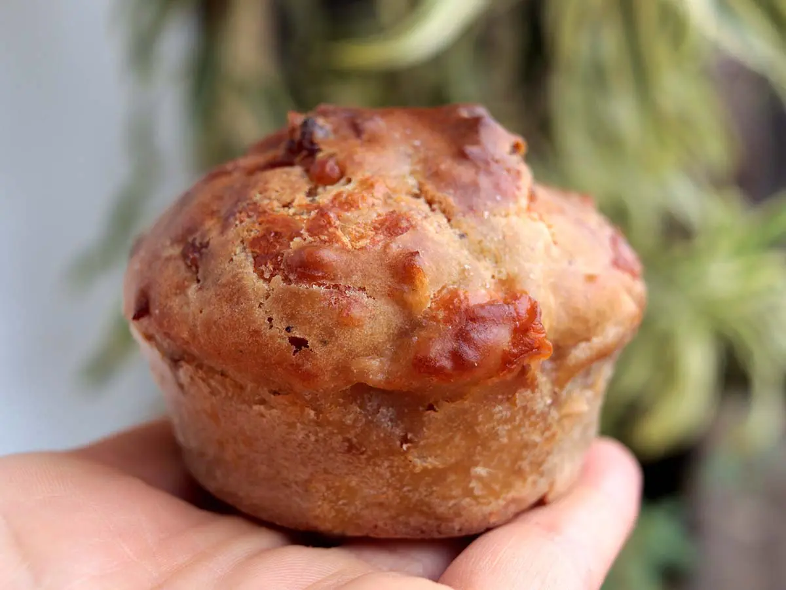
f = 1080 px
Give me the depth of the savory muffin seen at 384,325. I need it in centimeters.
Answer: about 14.0 cm
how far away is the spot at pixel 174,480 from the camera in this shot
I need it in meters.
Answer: about 0.174 m
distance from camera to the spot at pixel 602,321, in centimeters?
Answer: about 15.3 cm
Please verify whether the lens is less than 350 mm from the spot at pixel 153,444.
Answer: yes
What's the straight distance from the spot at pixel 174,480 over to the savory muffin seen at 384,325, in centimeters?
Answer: about 5.5 cm
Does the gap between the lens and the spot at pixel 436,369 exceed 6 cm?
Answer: yes
